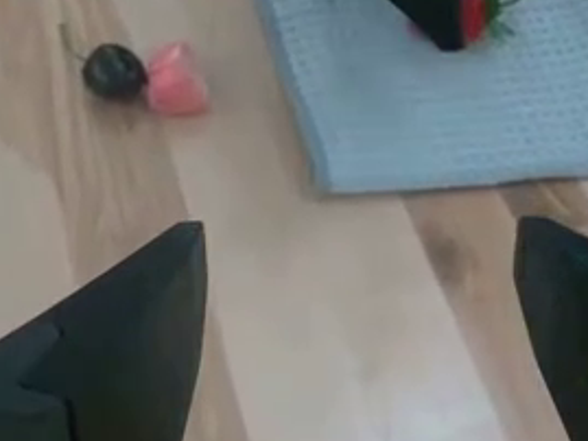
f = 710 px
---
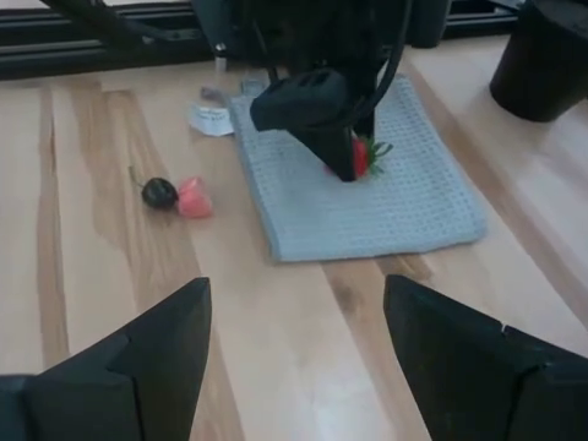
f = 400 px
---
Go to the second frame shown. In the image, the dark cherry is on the left.
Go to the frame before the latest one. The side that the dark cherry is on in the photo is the left.
